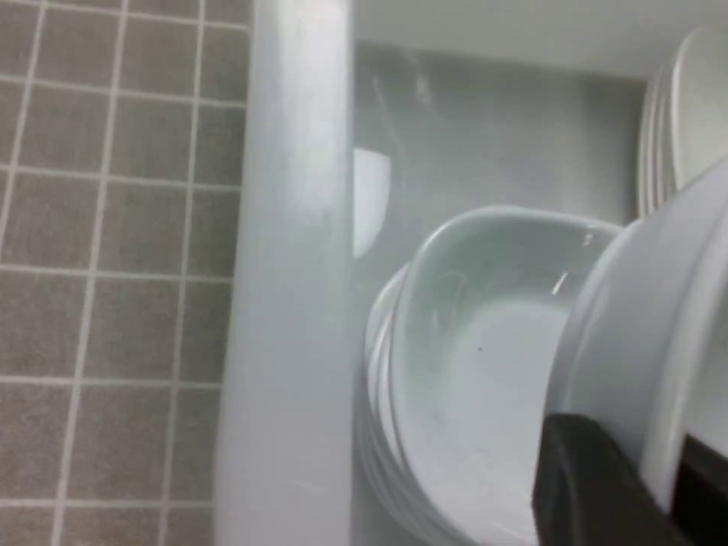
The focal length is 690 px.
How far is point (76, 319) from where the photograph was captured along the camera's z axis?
0.29 meters

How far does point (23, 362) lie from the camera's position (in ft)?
0.93

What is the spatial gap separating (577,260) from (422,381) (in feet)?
0.25

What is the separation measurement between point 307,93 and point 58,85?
193 mm

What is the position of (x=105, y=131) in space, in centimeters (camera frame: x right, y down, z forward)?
(-12.3, -6.7, 32.8)

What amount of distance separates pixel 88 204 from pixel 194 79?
0.09m

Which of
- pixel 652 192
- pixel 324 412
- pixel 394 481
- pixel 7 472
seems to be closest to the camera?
pixel 324 412

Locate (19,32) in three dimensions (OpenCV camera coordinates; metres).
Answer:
(-0.167, -0.117, 0.334)

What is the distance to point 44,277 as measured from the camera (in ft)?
0.98

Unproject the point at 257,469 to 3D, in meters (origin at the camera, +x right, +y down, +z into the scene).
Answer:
(-0.025, 0.046, 0.159)

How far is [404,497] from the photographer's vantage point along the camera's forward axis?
0.22 m

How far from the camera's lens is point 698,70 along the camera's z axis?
0.34 metres

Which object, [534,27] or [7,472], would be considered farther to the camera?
[534,27]

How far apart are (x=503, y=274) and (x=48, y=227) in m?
0.20

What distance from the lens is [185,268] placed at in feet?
1.02

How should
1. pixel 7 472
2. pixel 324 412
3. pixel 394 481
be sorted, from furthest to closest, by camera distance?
pixel 7 472, pixel 394 481, pixel 324 412

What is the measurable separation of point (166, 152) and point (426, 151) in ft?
0.42

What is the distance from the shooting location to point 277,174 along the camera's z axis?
186 mm

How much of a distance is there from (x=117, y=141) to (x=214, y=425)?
14.3 cm

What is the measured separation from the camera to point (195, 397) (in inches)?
11.55

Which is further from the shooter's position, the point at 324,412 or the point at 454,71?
the point at 454,71

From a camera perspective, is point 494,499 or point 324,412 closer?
point 324,412

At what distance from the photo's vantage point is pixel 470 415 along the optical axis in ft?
0.77
